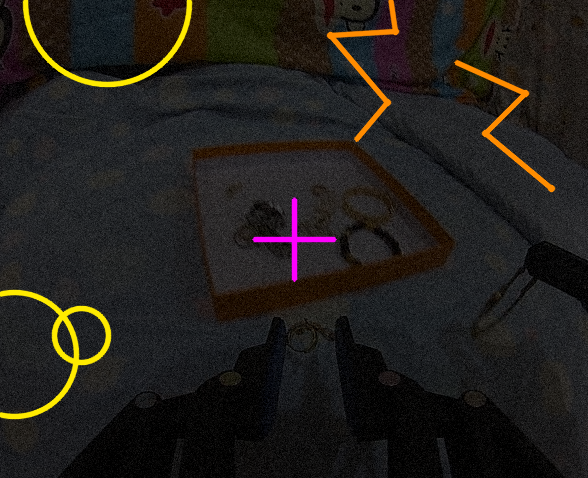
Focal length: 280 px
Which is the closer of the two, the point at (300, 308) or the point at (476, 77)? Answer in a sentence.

It looks like the point at (300, 308) is nearer.

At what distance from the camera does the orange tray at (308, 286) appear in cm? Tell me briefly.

Approximately 18.3 cm.

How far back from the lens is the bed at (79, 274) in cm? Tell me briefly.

About 18.5 cm from the camera.

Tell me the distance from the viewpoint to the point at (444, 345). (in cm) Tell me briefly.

Estimated at 18.0 cm.

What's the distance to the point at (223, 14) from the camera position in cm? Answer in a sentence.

It's 39.6 cm away.

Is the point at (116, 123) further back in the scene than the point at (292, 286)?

Yep

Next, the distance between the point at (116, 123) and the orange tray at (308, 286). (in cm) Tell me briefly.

About 44.6 cm, straight-line.

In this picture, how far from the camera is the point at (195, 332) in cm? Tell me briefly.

Around 17.0 cm.

